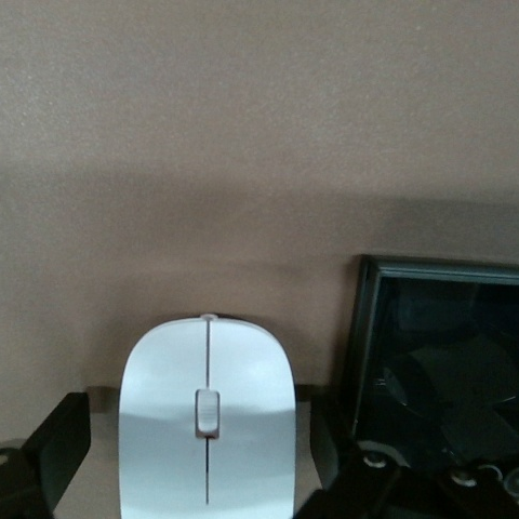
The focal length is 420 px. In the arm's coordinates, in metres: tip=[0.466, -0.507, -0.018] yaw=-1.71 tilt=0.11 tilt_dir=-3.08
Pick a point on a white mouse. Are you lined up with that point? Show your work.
White mouse: pixel (207, 421)
Spot straight below the gripper: (199, 422)
Error right in the image ≈ 0.004 m
Error up in the image ≈ 0.022 m
Image right, in the arm's axes = (cos(yaw), sin(yaw)) = (cos(-1.71), sin(-1.71)) = (-0.139, -0.990)
Image up, in the arm's axes = (-sin(yaw), cos(yaw)) = (0.990, -0.139)
Move = error right × image right + error up × image up = 0.004 × (-0.139, -0.990) + 0.022 × (0.990, -0.139) = (0.021, -0.007) m
Target = tip + move = (0.466, -0.507) + (0.021, -0.007) = (0.487, -0.514) m
Distance to move = √(0.021² + (-0.007)²) = 0.022 m
Lined up (within 0.02 m)? 0.022 ≥ 0.02, so no
